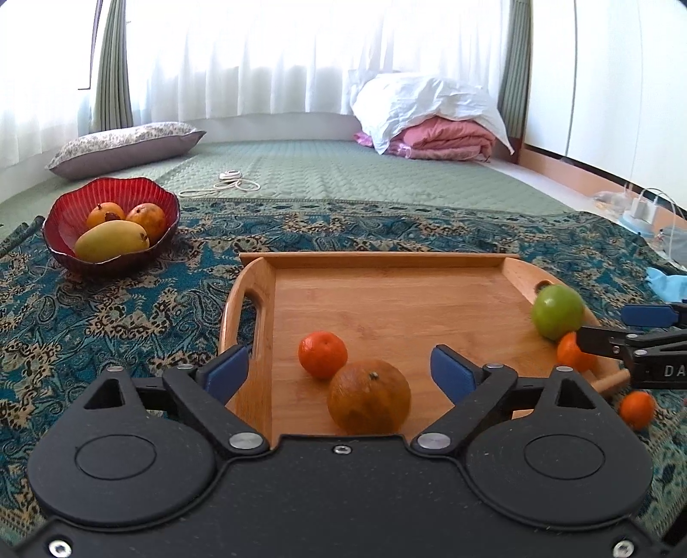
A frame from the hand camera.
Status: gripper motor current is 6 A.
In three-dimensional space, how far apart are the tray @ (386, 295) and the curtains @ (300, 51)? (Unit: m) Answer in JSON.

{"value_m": 1.505}

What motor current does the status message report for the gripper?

The status message reports a gripper motor current of 6 A.

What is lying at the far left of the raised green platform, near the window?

It is a pillow or cushion with a patterned top.

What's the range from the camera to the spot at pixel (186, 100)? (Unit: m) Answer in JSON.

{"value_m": 1.336}

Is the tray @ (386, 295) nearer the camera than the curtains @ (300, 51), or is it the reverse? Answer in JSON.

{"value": "tray"}

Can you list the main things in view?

There is a wooden tray, several fruits, a red bowl, a patterned cloth, a pillow, folded bedding, curtains, white cabinet doors, a coiled pale cord and black gripper parts.

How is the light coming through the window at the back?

Bright daylight comes through the sheer white fabric, making that area look washed out.

